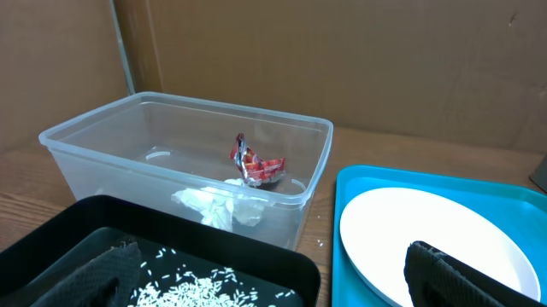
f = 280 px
the teal tray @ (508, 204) vs the red wrapper nearest fingers: red wrapper
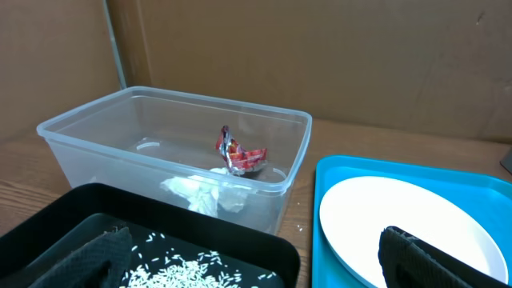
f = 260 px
the teal tray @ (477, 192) vs the red wrapper nearest fingers: red wrapper
